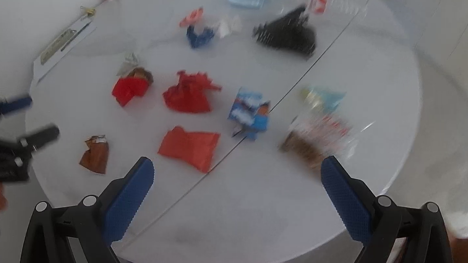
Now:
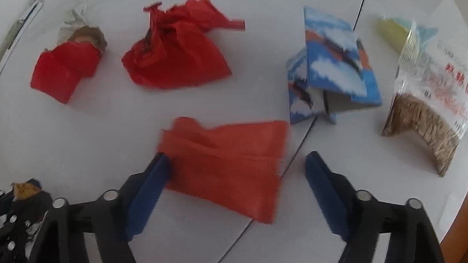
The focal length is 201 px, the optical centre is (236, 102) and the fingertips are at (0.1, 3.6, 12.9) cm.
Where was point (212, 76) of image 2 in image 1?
[201, 110]
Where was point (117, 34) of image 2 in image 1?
[157, 74]
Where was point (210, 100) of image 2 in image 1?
[199, 120]
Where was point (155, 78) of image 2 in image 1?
[176, 106]
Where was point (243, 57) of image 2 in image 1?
[218, 103]
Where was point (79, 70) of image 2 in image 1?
[135, 91]
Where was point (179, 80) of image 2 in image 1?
[187, 109]
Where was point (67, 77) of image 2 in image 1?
[128, 94]
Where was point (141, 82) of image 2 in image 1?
[170, 106]
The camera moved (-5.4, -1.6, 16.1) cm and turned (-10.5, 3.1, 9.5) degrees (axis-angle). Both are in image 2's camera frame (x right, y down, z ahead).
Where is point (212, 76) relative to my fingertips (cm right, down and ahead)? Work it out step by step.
Match in image 1: (201, 110)
Lens distortion: small
Without the rotation = (201, 110) rotated by (10.5, -3.1, -9.5) degrees = (188, 80)
Shift in x = 188 − 212 = -24 px
Pixels from centre = 188 − 236 = -48 px
Depth = (focal length × move right − pixels from centre × move ahead) ÷ shift = (201 × (-5.4) − (-48) × 16.1) ÷ (-24) = (-1085.4 − (-772.8)) ÷ (-24) = -312.6 ÷ (-24) = 13.0 cm
Right of the camera = (x − centre x) × depth ÷ focal length = (212 − 236) × 13.0 ÷ 201 = -1.6 cm
Down from the camera = (y − centre y) × depth ÷ focal length = (76 − 102) × 13.0 ÷ 201 = -1.7 cm
From the fingertips = (right, down, depth) − fingertips = (-1.6, -1.7, 13.0) − (0.1, 3.6, 12.9) = (-1.7, -5.3, 0.1) cm
If I closed now, would that point be between the fingertips? no
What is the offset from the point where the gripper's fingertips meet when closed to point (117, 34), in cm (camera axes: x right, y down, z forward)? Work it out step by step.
Match in image 1: (157, 74)
Lens distortion: too large to triangulate
Depth ≈ 17.2 cm
Right of the camera ≈ -12.4 cm
Down from the camera ≈ -7.0 cm
From the fingertips = (right, down, depth) − fingertips = (-12.4, -7.0, 17.2) − (0.1, 3.6, 12.9) = (-12.5, -10.6, 4.3) cm
If I closed now, would that point be between the fingertips? no
